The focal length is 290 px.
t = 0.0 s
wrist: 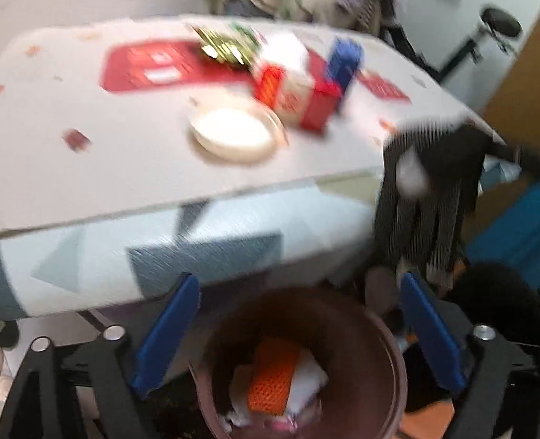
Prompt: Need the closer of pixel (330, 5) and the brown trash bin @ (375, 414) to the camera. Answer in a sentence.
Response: Between pixel (330, 5) and the brown trash bin @ (375, 414), the one that comes first in depth is the brown trash bin @ (375, 414).

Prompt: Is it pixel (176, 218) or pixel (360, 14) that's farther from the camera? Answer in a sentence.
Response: For pixel (176, 218) versus pixel (360, 14), the deeper object is pixel (360, 14).

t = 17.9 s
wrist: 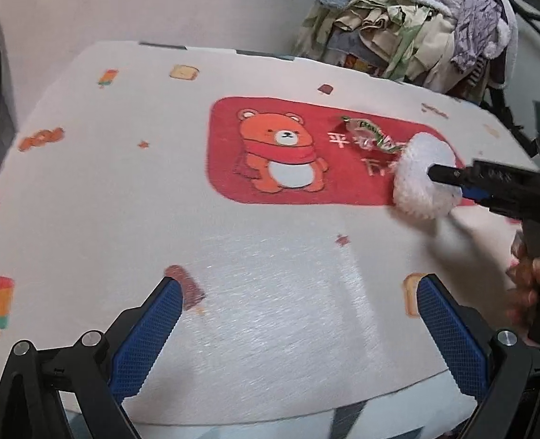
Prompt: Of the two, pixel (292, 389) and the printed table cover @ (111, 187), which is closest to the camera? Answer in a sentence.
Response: Between pixel (292, 389) and the printed table cover @ (111, 187), the lens is nearest to pixel (292, 389).

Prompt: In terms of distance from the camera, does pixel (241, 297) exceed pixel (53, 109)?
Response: No

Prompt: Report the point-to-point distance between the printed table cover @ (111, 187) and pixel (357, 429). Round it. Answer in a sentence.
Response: Pixel (357, 429) lies at a distance from the printed table cover @ (111, 187) of about 11 inches.

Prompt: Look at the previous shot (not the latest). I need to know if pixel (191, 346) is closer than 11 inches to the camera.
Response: No

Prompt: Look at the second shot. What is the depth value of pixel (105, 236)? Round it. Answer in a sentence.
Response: Relative to the camera, pixel (105, 236) sits at a depth of 8 inches.

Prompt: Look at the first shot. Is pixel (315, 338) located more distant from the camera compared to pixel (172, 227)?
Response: Yes

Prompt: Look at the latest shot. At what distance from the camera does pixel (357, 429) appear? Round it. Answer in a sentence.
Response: Measured from the camera, pixel (357, 429) is 6 inches away.

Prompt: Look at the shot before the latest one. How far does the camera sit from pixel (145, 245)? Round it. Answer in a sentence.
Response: The camera is separated from pixel (145, 245) by 8 inches.

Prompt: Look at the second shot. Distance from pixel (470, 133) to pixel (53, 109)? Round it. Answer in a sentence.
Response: The actual distance between pixel (53, 109) and pixel (470, 133) is close to 28 inches.

